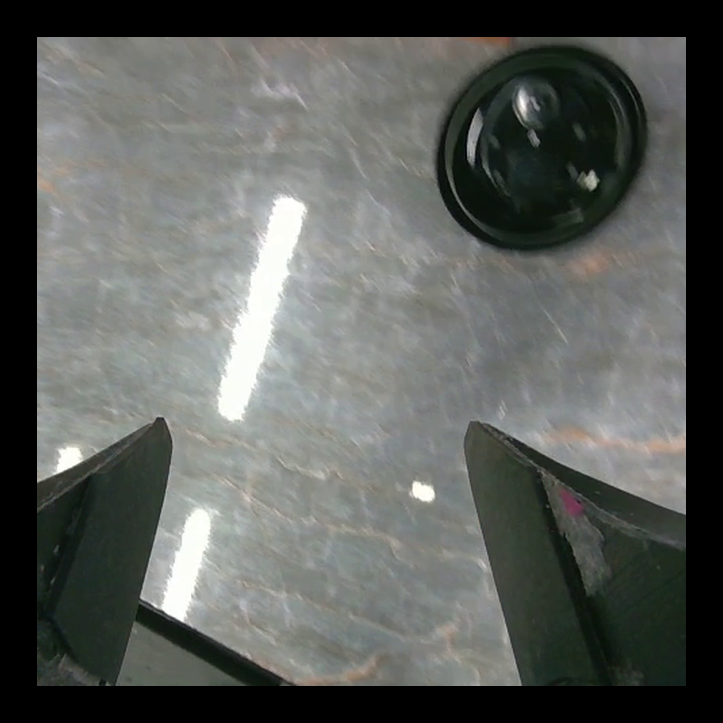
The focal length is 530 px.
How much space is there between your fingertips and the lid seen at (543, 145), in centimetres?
19.1 cm
